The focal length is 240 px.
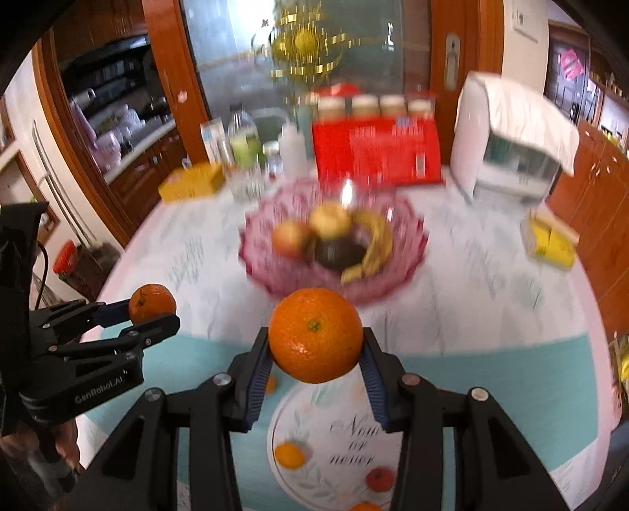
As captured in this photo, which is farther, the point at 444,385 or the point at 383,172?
the point at 383,172

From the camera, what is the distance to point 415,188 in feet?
1.621

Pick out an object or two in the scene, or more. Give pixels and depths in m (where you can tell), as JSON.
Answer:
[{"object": "dark avocado", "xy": [338, 252], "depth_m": 0.337}, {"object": "banana", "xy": [377, 244], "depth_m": 0.337}, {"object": "worktop", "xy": [491, 311], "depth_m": 0.303}, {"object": "red fruit", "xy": [380, 480]}, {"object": "apple", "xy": [289, 239], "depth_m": 0.332}, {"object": "pink glass bowl", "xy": [409, 252]}]

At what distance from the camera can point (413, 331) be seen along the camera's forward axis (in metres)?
0.305

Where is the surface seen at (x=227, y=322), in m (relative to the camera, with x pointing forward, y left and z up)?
(0.339, 0.132, -0.078)

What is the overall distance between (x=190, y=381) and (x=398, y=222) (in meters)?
0.402

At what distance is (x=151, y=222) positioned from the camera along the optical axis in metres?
0.529

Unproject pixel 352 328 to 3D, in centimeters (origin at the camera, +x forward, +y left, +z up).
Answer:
(10.2, -1.6, -2.5)

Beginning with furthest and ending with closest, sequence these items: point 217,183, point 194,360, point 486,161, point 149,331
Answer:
1. point 217,183
2. point 486,161
3. point 194,360
4. point 149,331

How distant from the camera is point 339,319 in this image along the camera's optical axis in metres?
0.101

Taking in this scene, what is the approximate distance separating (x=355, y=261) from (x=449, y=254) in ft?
0.603

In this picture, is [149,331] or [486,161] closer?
[149,331]

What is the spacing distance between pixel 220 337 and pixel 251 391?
28.1 cm

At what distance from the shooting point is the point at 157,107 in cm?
125.1

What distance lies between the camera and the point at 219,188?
0.565 m

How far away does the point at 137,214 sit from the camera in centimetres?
115.3

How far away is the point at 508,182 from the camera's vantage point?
0.360m

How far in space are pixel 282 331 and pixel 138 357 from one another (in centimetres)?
8.6
